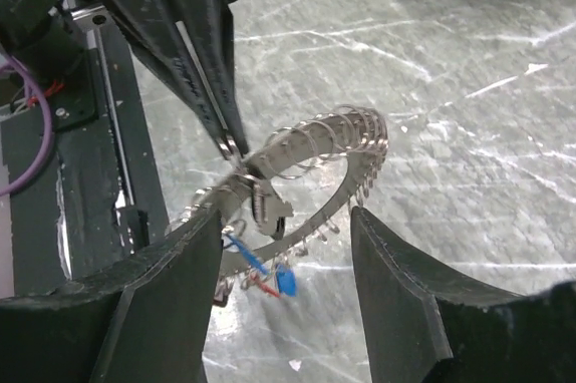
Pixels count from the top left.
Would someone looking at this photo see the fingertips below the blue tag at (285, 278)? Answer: no
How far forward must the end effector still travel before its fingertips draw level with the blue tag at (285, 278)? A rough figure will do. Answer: 6 cm
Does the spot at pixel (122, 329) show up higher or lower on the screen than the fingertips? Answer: lower
